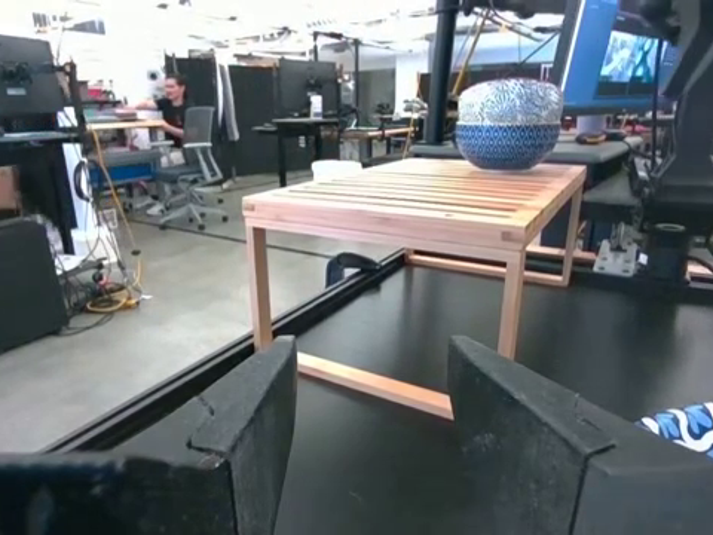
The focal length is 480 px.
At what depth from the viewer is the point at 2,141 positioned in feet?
7.709

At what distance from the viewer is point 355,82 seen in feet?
16.444

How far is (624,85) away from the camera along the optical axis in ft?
3.427

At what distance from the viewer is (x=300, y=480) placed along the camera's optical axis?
1.103 feet

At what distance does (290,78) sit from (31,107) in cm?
250.4

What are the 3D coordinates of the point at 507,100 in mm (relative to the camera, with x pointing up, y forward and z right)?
(184, 540, 165)

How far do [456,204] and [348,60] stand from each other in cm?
510.7

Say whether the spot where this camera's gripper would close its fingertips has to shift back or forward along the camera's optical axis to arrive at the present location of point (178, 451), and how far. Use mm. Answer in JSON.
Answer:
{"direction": "back", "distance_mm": 53}

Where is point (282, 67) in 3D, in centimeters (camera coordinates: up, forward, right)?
(192.1, 459.5, -71.3)

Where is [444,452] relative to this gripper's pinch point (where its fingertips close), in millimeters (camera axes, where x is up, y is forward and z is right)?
(-120, 256, 63)

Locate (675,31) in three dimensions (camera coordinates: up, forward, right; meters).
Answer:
(0.204, 0.429, 0.274)

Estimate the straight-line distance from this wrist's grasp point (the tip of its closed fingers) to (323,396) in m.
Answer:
0.342

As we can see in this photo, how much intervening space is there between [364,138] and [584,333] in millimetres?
4374

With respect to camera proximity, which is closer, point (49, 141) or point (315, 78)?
point (49, 141)

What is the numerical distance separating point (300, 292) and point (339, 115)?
244.8cm

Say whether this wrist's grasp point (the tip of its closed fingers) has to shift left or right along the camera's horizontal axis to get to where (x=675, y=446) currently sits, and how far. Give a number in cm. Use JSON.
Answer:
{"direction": "right", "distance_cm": 3.6}

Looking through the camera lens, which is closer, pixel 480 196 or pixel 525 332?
pixel 480 196

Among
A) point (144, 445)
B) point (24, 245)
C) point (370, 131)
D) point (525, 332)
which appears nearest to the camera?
point (144, 445)

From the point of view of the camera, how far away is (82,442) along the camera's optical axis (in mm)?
347

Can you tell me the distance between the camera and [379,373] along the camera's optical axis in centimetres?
47.3

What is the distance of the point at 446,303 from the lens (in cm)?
63.6

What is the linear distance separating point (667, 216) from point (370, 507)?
55.0 cm

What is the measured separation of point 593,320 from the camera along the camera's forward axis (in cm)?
58.9

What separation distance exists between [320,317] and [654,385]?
35.0cm

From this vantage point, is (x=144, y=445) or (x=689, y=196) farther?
(x=689, y=196)

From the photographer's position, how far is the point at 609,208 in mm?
999

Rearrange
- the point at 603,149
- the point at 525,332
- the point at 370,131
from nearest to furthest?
1. the point at 525,332
2. the point at 603,149
3. the point at 370,131
